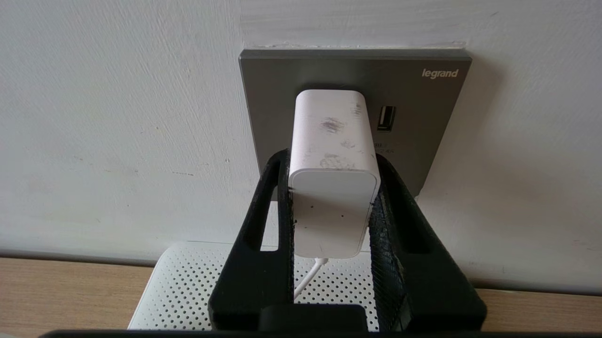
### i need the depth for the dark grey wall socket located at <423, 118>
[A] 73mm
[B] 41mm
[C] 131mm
[C]

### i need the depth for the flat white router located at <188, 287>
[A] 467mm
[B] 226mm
[B]

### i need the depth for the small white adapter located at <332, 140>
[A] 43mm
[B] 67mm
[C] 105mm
[C]

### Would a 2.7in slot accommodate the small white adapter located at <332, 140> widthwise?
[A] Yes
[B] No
[A]

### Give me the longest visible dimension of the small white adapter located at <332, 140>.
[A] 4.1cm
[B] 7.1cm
[B]

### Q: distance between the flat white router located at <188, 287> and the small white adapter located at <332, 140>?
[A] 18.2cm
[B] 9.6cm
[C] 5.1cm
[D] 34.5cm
[A]

